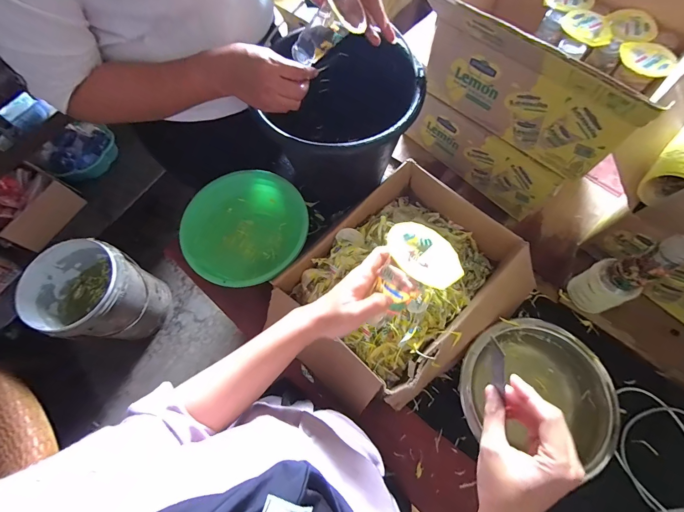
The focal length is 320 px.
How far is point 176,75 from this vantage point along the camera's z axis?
437 mm

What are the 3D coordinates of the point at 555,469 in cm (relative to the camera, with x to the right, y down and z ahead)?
(16.3, 16.3, 24.1)

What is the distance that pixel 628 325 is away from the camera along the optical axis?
59.5 centimetres

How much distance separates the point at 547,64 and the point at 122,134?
132.0 centimetres

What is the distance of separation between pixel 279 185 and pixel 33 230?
3.183ft

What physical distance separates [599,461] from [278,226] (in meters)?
0.637

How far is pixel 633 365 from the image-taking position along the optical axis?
2.099ft

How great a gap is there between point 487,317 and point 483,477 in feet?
0.933

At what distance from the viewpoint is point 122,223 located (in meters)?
1.241

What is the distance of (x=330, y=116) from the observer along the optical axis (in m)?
0.717

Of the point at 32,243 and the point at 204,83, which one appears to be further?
the point at 32,243

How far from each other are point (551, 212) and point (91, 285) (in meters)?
1.444

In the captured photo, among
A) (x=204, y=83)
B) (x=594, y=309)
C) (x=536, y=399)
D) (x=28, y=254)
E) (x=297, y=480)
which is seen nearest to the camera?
(x=297, y=480)

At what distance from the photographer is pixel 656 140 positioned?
56.5 centimetres

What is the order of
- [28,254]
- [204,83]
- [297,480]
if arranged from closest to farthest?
[297,480] < [204,83] < [28,254]

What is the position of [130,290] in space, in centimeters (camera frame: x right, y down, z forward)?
(-68.9, 11.4, 103.3)

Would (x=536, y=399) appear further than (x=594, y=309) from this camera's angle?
No

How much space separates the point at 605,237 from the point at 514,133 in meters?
0.257

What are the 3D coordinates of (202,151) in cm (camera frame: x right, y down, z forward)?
(-57.4, -43.2, 130.2)

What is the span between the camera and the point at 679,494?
1.584 feet

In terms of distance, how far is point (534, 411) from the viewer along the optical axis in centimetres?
26.1

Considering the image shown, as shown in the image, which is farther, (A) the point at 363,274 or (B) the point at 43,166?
(B) the point at 43,166

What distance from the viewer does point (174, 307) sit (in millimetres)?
1306
